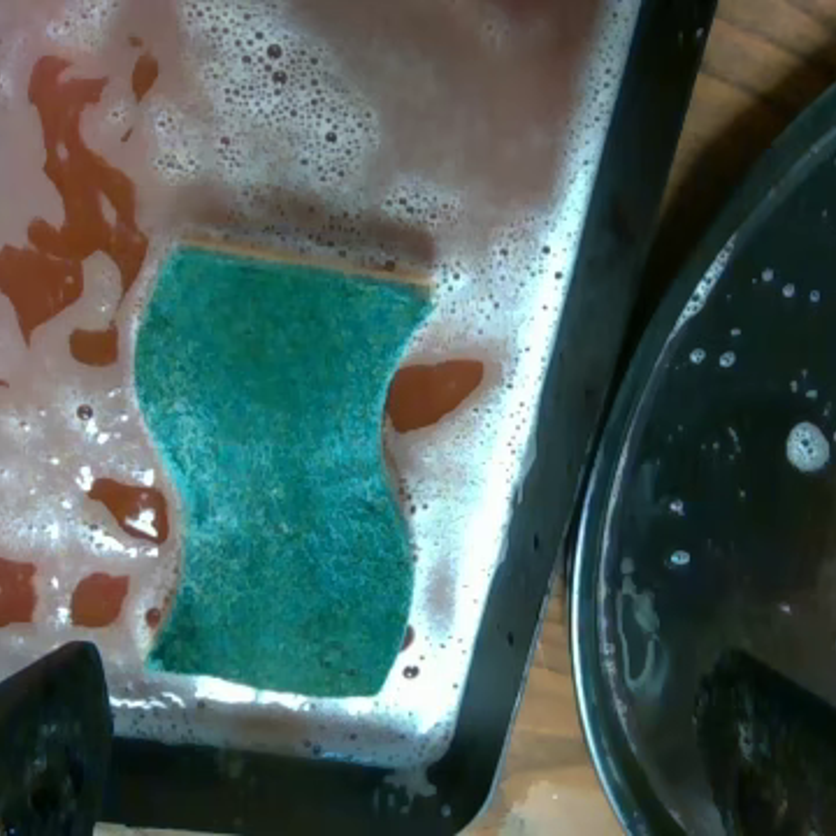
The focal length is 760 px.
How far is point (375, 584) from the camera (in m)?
0.208
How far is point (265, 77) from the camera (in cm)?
19.1
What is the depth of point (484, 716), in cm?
23.3
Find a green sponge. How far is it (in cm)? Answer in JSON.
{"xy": [272, 337], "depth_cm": 18.9}
